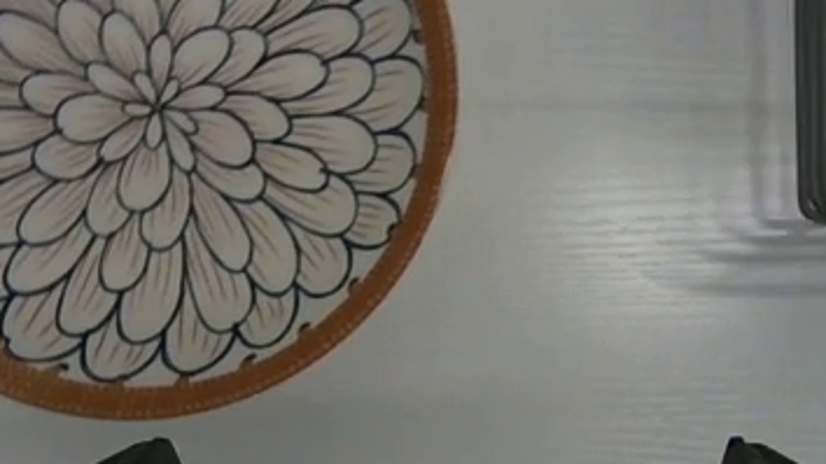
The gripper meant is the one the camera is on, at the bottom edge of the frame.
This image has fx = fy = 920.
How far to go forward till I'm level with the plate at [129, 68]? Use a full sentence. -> The forward distance from the fingertips along the gripper's axis to the plate at [129, 68] is 0.189 meters.
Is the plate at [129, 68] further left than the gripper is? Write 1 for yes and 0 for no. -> 1
